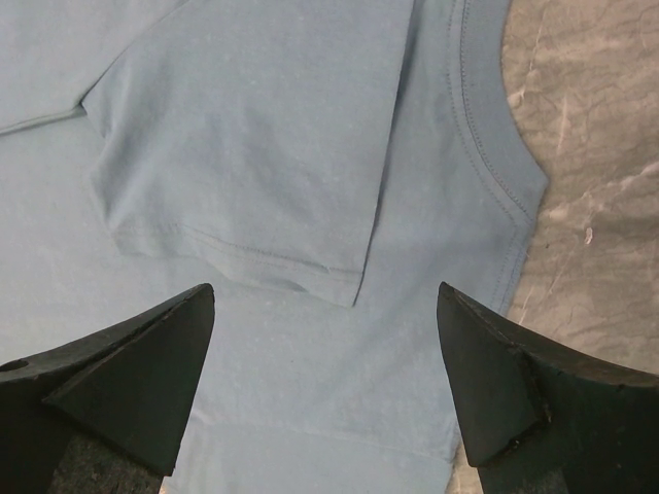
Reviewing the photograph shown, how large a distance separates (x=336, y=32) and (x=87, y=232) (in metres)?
0.23

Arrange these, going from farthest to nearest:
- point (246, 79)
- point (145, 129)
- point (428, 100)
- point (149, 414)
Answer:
point (145, 129)
point (246, 79)
point (428, 100)
point (149, 414)

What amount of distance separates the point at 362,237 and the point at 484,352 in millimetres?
155

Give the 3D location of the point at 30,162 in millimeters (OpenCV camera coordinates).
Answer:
(-232, -62, 302)

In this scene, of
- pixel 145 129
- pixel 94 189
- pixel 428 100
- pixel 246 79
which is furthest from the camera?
pixel 94 189

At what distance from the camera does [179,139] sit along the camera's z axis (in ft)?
0.87

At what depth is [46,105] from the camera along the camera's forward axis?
0.941ft

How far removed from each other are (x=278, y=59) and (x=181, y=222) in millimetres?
126

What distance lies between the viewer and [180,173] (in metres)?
0.27

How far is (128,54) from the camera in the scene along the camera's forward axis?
0.26m

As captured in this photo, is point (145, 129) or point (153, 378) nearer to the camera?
point (153, 378)

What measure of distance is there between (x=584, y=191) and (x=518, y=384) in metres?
0.17

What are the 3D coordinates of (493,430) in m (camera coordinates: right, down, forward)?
(0.036, 0.043, 0.094)

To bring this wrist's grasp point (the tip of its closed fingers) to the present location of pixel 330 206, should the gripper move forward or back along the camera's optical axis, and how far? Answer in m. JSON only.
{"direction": "forward", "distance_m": 0.101}

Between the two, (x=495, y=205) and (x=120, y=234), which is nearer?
(x=495, y=205)

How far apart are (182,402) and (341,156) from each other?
0.17m

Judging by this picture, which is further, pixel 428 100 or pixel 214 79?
pixel 214 79

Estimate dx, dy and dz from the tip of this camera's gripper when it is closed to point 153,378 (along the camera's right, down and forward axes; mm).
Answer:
(-41, 15, -47)

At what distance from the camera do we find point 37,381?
6.4cm

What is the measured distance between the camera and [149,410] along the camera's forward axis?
3.92 inches

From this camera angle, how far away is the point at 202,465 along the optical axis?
0.32m

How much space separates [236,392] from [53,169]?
21.5 cm

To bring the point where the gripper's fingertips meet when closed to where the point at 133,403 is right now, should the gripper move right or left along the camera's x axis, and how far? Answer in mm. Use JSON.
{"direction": "left", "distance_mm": 41}

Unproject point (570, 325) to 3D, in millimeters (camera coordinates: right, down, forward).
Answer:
(133, 46, 230)

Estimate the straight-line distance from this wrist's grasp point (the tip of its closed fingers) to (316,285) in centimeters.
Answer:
11.6

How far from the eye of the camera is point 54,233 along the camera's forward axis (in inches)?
12.23

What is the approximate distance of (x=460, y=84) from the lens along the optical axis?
0.22m
